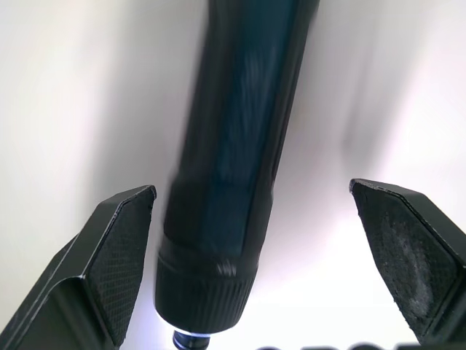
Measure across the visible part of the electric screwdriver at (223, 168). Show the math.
Actual size ≈ 3.2 cm
Endpoints: (180, 159), (274, 180)
Size in the image = √((274 - 180)² + (180 - 159)²) = 96 px
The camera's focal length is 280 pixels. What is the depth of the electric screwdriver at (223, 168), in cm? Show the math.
Distance from the camera = focal length × actual size / size in the image = 280 × 3.2 / 96 = 9.3 cm
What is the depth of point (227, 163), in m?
0.090
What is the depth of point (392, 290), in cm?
7.9
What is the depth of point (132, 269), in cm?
8.2
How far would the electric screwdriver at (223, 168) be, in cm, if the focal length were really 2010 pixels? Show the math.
Distance from the camera = focal length × actual size / size in the image = 2010 × 3.2 / 96 = 67.0 cm
